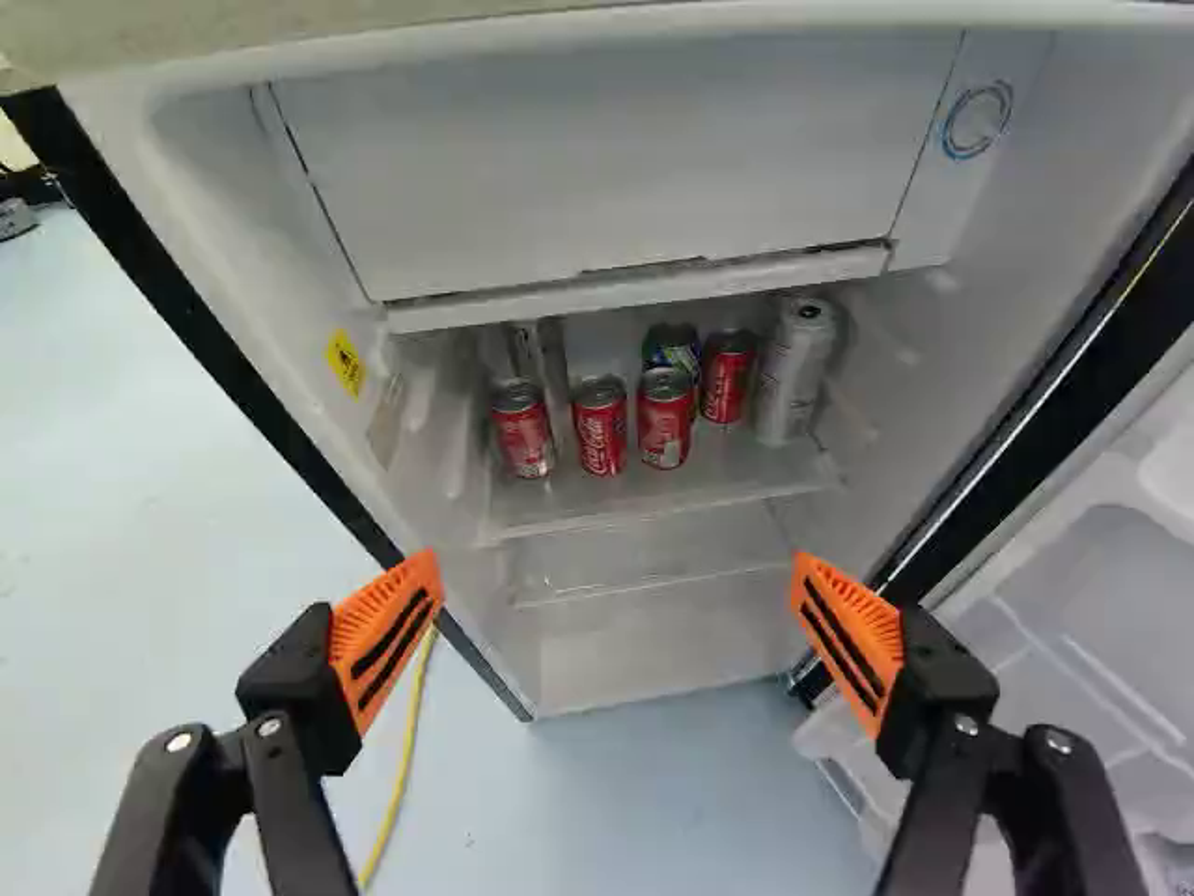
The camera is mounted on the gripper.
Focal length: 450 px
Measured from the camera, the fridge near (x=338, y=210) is 22 cm away.
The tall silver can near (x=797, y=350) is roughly 6 cm across.
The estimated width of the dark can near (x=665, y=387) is 6 cm.
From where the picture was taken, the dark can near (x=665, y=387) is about 45 cm away.
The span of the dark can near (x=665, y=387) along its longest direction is 11 cm.
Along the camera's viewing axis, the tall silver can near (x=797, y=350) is 42 cm out.
